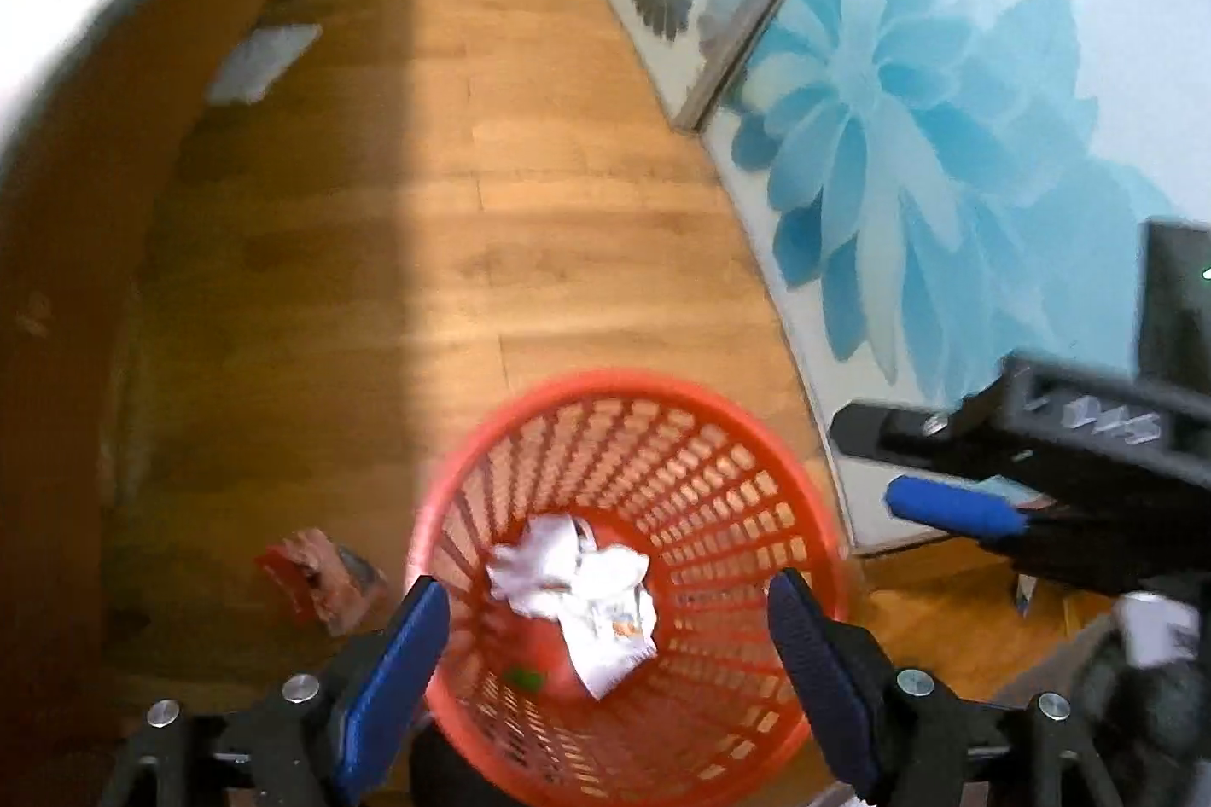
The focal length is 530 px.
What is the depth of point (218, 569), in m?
0.415
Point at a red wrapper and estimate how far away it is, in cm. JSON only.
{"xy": [311, 579], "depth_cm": 39.7}
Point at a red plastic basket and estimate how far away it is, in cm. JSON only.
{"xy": [692, 450], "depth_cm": 37.0}
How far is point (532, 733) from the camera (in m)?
0.341
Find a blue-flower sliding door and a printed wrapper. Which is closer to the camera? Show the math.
Blue-flower sliding door: pixel (948, 119), depth ≈ 36.0 cm
Printed wrapper: pixel (579, 589), depth ≈ 47.7 cm
Depths: 36.0 < 47.7
Answer: blue-flower sliding door
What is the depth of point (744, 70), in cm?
62.7
